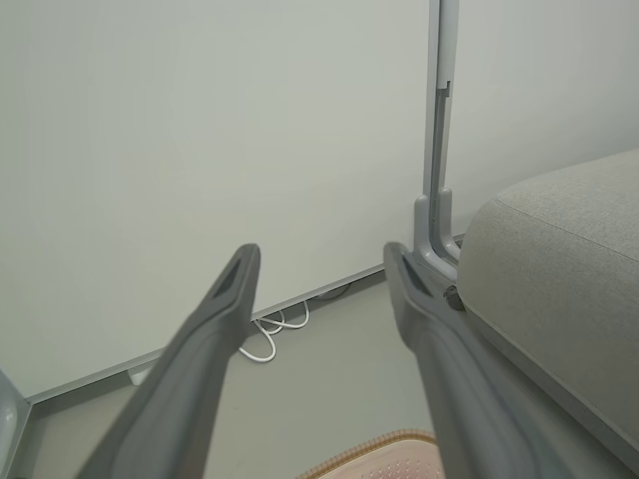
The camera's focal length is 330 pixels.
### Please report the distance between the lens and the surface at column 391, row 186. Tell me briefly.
Somewhere near 77.3 cm.

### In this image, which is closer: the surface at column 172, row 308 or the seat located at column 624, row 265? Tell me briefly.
Going with the seat located at column 624, row 265.

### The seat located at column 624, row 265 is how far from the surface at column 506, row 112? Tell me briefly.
Best guess: 59.8 cm.

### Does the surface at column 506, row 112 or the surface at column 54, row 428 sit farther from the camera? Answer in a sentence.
My answer is the surface at column 506, row 112.

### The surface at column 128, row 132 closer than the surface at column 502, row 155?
Yes.

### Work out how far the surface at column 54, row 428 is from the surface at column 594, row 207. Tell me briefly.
Roughly 104.6 cm.

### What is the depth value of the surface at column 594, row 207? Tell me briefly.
Close to 44.2 cm.

